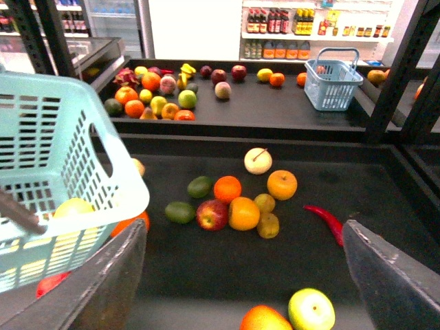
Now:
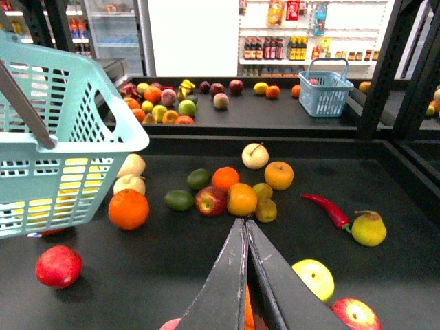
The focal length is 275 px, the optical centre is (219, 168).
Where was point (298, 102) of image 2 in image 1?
[303, 91]
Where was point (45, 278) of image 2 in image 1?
hidden
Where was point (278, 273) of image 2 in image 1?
on the gripper
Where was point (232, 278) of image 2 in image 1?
on the gripper
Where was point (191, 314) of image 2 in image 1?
on the gripper
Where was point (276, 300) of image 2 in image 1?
on the gripper
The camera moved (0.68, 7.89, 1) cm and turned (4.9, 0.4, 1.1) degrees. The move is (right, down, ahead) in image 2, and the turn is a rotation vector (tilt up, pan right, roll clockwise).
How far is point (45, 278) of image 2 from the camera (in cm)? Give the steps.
Match in image 1: hidden, so can't triangulate
Depth ≈ 50.1 cm
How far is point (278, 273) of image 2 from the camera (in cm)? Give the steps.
Match in image 1: it moves with the camera, so can't triangulate
Depth ≈ 7.1 cm
